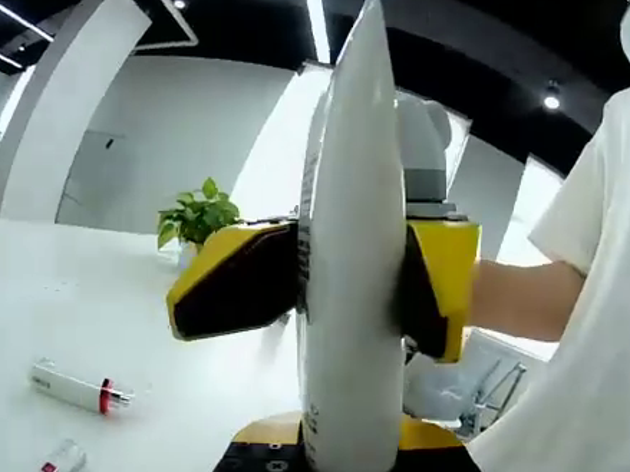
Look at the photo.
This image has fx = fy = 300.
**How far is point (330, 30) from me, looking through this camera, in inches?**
93.3in

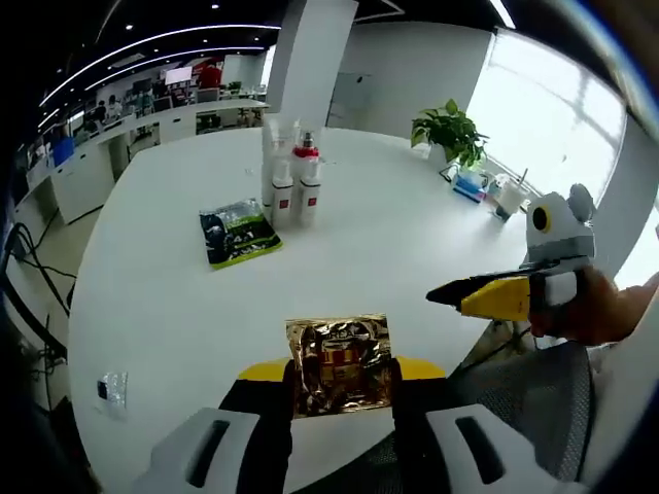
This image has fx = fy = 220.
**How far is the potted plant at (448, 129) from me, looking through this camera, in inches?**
30.3in

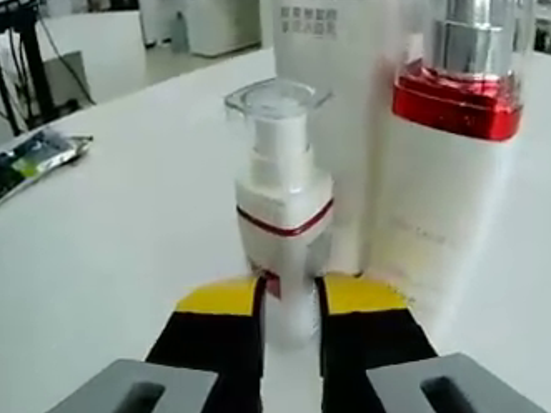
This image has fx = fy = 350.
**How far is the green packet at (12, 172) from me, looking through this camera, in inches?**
11.6in

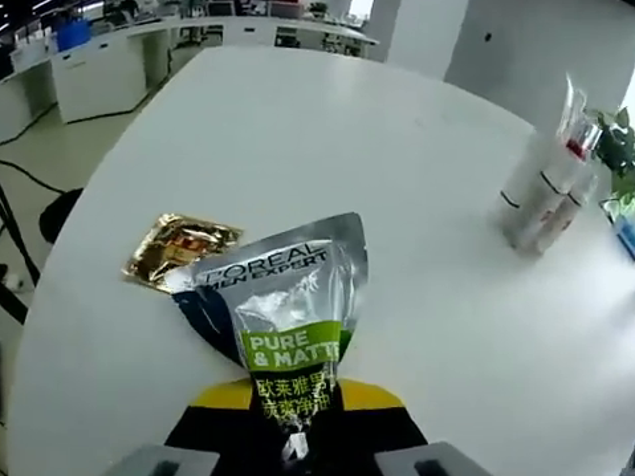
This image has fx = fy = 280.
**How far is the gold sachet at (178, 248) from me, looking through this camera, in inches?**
6.5in

